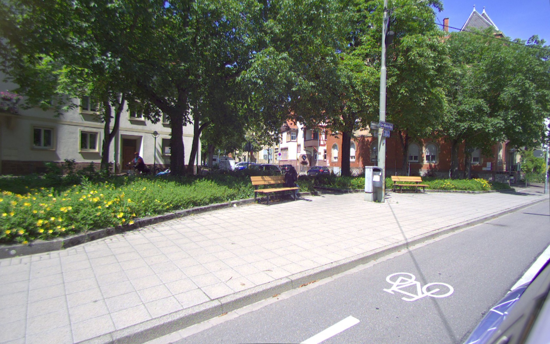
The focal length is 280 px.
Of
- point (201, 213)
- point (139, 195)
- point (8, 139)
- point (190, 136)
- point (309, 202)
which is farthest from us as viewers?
point (190, 136)

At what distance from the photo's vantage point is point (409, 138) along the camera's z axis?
107 feet

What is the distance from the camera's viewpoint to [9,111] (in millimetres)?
18885

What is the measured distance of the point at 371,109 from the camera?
47.3 ft

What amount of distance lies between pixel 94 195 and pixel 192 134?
2511 cm

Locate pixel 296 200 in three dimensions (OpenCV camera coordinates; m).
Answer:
(0.87, 1.05, 9.81)

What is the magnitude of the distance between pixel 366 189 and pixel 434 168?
29.1 m

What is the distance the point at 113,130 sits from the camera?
2118 centimetres

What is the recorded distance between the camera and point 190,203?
7083 millimetres

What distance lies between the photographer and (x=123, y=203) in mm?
5436

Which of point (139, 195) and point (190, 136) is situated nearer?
point (139, 195)

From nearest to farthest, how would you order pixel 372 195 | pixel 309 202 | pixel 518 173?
1. pixel 309 202
2. pixel 372 195
3. pixel 518 173

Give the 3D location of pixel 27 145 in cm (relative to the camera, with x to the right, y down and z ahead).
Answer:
(-1717, -156, 2001)

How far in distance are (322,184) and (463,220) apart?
27.8 ft

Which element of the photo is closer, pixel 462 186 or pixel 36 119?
pixel 462 186

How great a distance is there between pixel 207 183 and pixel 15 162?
1893 cm

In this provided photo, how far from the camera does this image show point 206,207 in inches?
285

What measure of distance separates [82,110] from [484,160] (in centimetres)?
4176

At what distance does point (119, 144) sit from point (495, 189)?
2888cm

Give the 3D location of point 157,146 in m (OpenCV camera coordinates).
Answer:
(-10.90, -2.04, 27.28)

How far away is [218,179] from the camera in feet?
34.8

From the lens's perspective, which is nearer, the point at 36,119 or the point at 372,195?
the point at 372,195

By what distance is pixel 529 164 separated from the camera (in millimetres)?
34094
